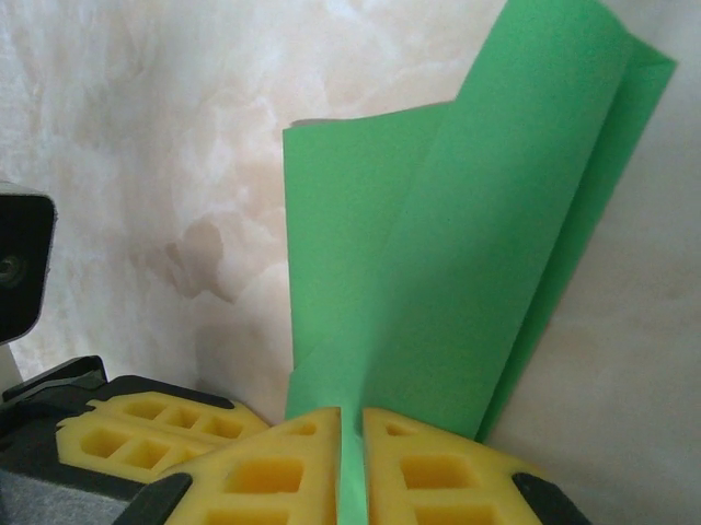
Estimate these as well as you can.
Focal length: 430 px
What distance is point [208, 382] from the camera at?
Depth: 15.4 centimeters.
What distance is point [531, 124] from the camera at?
Depth: 6.7 centimeters.
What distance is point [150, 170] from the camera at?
Depth: 16.3 centimeters.
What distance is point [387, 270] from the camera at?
Depth: 8.9 centimeters.
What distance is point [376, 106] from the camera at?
Depth: 9.0 centimeters.
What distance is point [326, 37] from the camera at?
Depth: 9.6 centimeters.
